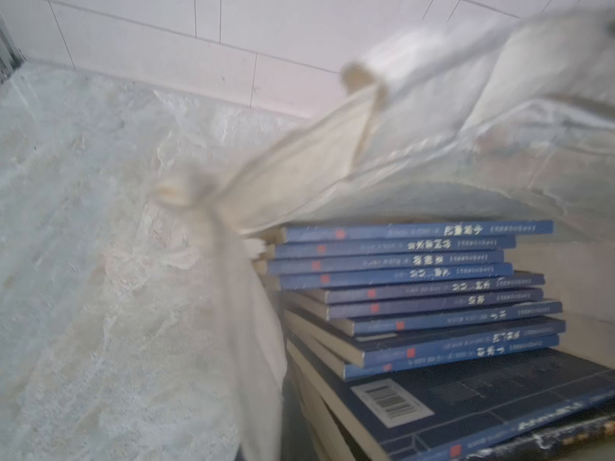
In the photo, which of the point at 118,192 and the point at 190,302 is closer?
the point at 190,302

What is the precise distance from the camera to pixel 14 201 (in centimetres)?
24.6

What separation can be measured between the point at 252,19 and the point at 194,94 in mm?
141

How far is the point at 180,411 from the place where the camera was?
0.204m

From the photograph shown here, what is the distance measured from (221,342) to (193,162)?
0.231 meters

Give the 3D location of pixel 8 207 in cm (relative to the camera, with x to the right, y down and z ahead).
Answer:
(-32.4, -2.4, 24.2)

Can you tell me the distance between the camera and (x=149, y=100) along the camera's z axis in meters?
0.389

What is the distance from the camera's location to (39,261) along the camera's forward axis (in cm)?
22.5

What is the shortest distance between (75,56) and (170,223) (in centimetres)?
35.7

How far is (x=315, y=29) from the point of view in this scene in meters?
0.413

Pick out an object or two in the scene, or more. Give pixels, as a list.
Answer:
- bag [436, 132]

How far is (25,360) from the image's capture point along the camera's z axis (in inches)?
7.31

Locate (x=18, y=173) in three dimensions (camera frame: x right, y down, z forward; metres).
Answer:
(-0.338, -0.063, 0.264)

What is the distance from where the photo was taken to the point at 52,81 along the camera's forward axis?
353 millimetres

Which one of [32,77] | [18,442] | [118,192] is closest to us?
[18,442]

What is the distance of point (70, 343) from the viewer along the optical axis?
202 millimetres

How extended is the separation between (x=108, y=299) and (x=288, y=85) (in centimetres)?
42.0

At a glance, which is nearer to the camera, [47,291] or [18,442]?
[18,442]
